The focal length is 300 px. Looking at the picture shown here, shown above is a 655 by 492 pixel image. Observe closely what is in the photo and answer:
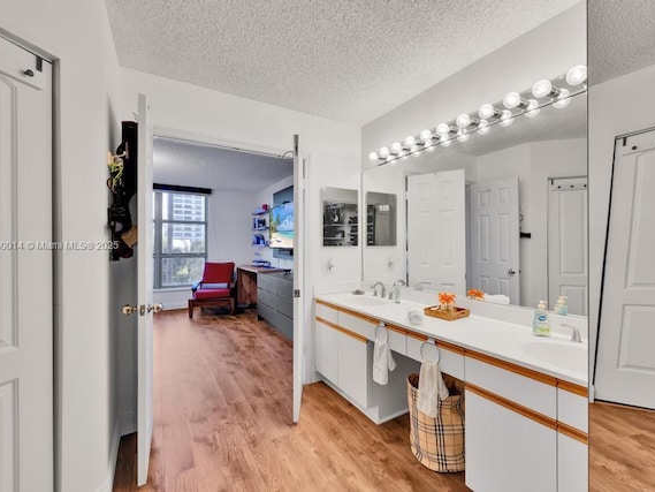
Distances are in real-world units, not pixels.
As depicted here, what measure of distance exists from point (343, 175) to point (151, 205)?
68.7 inches

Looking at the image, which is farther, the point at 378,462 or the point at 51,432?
the point at 378,462

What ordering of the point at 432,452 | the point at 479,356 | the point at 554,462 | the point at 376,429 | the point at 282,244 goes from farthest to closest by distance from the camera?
the point at 282,244, the point at 376,429, the point at 432,452, the point at 479,356, the point at 554,462

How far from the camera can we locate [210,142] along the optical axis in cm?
240

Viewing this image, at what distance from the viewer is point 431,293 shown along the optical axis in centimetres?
246

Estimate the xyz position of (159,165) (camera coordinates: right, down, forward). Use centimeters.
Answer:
(-260, -125, 477)

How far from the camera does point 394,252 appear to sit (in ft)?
9.30

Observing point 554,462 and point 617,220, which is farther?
point 554,462

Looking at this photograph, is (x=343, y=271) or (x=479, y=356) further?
(x=343, y=271)

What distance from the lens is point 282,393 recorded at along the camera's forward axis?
2.63 meters

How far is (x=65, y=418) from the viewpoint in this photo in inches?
48.1

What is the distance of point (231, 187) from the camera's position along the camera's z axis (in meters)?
6.47

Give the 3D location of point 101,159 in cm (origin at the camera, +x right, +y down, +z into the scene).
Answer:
(-113, -43, 155)

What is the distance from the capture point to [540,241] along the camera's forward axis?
4.58 ft

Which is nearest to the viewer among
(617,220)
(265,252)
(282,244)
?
(617,220)

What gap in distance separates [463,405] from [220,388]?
2070 millimetres

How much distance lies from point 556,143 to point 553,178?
0.60 feet

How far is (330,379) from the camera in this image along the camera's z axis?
103 inches

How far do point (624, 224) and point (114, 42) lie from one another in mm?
2541

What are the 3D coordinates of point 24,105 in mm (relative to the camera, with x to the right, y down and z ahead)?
(-1063, -493, 1097)

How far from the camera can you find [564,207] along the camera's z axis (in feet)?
3.77

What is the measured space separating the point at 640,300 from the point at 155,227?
6973 millimetres

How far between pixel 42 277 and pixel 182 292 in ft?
18.1
